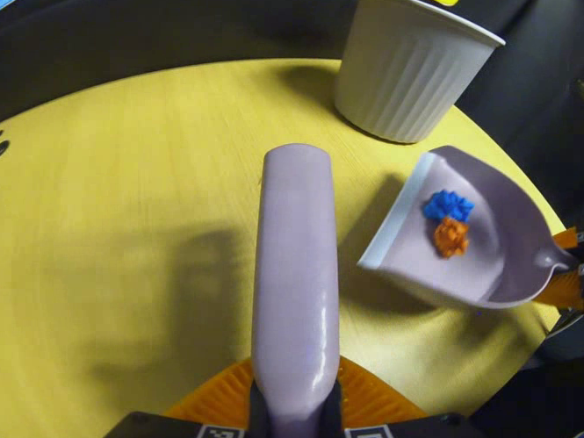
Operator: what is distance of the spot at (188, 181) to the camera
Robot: 310 millimetres
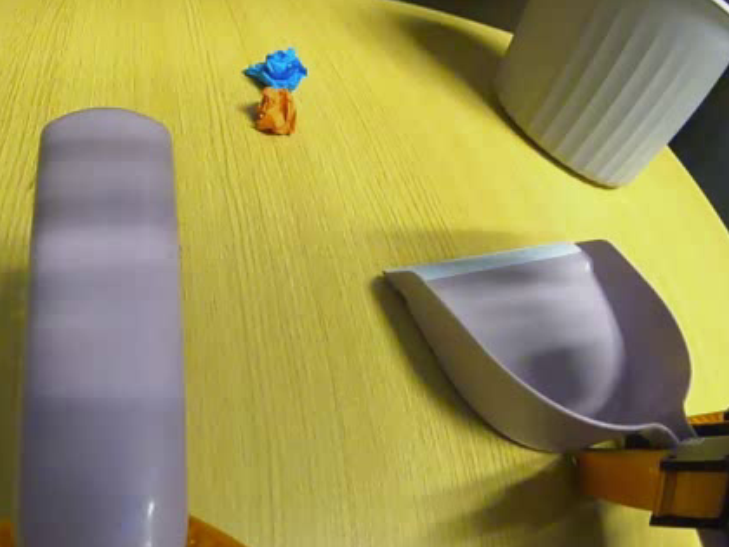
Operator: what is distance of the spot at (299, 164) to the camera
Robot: 371 millimetres
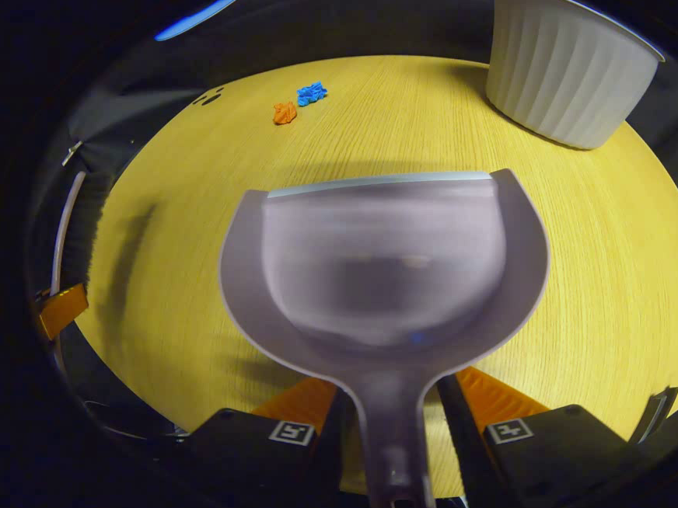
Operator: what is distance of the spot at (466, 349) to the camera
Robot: 107 millimetres
